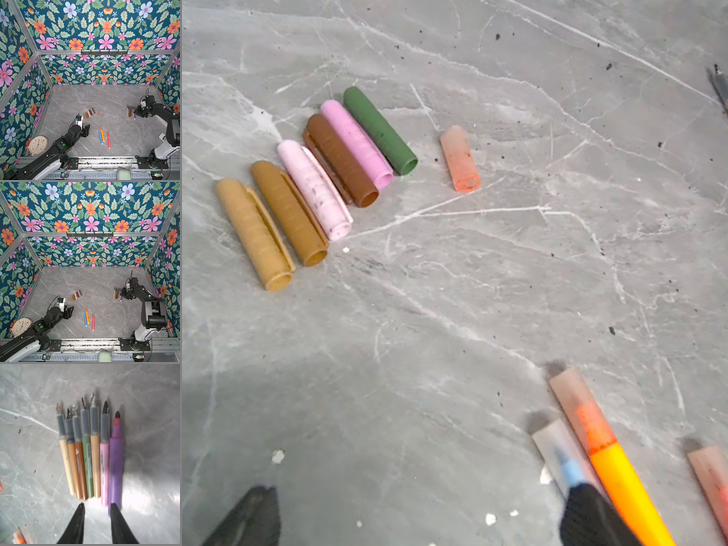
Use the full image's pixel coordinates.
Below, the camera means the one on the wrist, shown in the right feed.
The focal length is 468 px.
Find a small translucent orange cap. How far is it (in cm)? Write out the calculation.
Pixel: (459, 157)
Opposite edges: (449, 127), (470, 193)
Size in pixels = sqrt((470 - 449)**2 + (193 - 127)**2) = 69 px
True size ~ 4.0 cm
Distance = focal length * true size / size in pixels = 468 * 4.0 / 69 = 27.1 cm
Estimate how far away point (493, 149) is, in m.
0.303
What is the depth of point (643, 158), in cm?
33.9
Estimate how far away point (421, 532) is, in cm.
18.8
